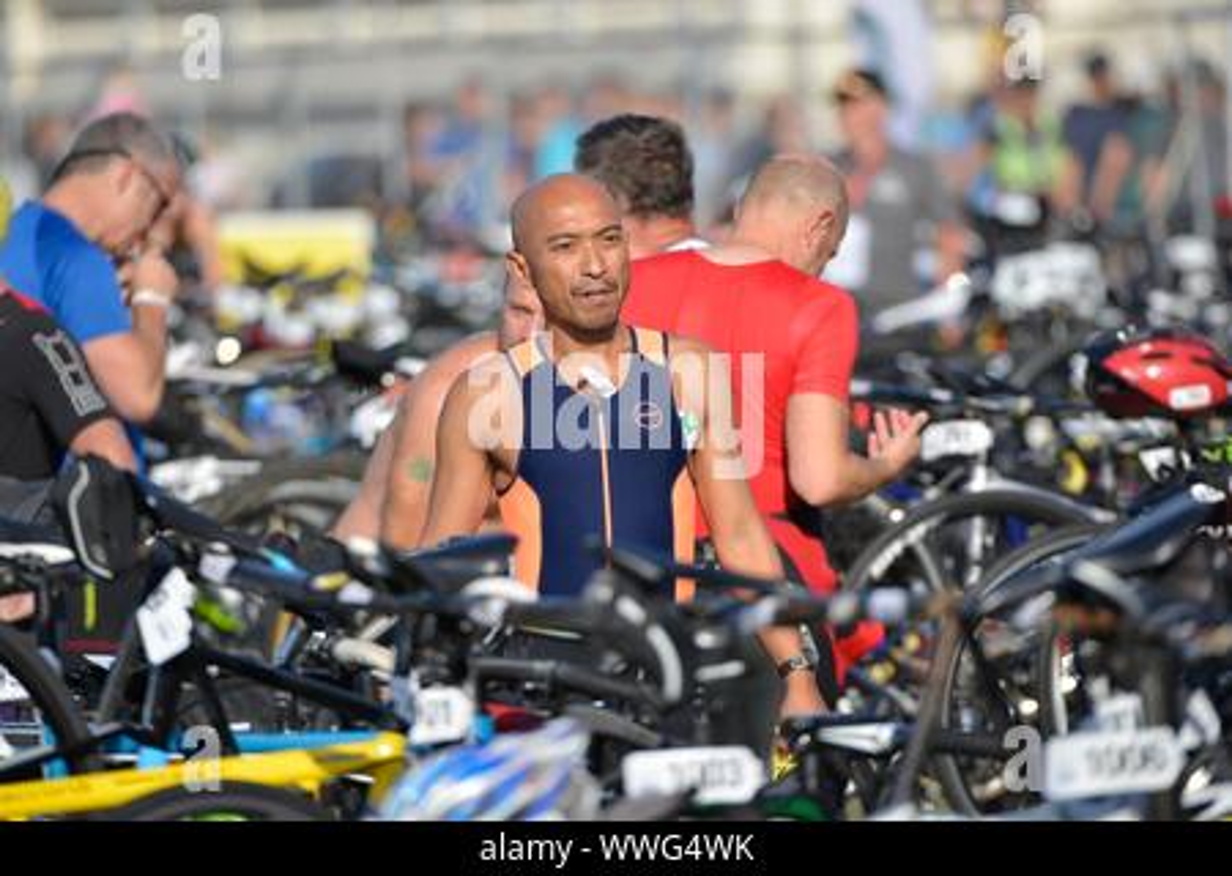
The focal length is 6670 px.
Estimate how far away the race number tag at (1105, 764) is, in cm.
1233.2
